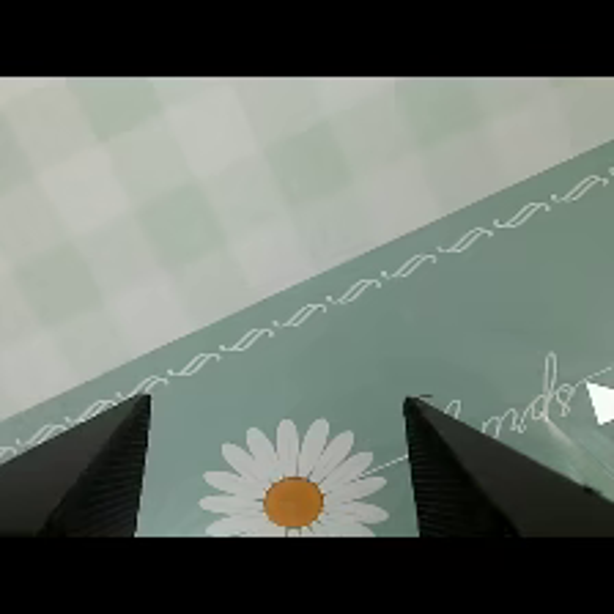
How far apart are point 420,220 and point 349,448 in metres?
0.15

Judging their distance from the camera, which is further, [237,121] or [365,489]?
[365,489]

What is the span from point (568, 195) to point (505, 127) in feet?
0.18

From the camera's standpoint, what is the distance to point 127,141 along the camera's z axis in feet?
1.17

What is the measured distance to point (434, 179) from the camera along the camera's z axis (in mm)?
373

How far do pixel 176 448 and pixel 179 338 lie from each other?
73 mm

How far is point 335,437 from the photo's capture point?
416 mm

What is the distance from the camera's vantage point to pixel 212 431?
410 mm

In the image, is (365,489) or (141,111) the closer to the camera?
(141,111)

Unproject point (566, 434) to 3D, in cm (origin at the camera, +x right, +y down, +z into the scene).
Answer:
(18.0, 7.5, 42.4)

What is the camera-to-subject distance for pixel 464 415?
0.42 metres

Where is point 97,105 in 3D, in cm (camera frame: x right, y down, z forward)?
(-10.1, -11.4, 35.2)

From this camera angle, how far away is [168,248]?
37.6 cm

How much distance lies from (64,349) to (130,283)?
5.7 cm

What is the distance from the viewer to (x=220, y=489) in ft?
1.39

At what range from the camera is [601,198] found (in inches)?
15.00

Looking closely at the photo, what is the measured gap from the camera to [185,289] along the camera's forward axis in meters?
0.38

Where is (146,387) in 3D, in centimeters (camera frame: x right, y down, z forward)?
(-8.4, 4.3, 39.9)

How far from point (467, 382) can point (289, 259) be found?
0.447ft

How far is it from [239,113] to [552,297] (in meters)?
0.21
